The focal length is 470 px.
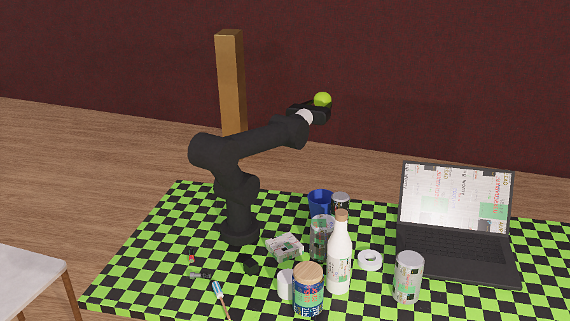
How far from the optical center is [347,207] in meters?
1.328

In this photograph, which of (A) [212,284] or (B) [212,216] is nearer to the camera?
(A) [212,284]

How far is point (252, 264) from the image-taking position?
4.048 feet

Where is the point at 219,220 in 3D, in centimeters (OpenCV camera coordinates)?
(-20.4, 18.6, 146.2)

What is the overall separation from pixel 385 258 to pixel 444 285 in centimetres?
16.9

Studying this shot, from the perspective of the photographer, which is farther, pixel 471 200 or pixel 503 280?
pixel 471 200

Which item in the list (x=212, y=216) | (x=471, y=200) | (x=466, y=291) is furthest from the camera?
(x=212, y=216)

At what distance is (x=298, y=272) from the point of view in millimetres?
1077

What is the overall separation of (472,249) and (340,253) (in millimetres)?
435

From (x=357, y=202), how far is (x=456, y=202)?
0.312m

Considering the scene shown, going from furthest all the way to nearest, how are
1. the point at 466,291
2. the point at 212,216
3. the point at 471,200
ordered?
the point at 212,216, the point at 471,200, the point at 466,291

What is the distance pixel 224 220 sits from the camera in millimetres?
1399

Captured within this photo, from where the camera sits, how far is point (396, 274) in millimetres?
1124

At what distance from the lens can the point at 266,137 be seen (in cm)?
128.5

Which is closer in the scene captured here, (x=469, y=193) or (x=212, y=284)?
(x=212, y=284)

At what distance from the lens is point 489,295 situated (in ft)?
3.824

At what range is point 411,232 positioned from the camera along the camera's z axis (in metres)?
1.373

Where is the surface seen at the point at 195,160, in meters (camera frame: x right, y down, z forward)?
(-0.223, -0.001, 1.164)

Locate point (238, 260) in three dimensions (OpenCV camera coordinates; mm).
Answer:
(-130, 276, 1295)

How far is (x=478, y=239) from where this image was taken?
1342 millimetres

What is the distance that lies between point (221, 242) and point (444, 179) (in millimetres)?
687

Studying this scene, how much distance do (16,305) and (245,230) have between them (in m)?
1.035

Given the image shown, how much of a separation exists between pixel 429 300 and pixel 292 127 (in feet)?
1.939
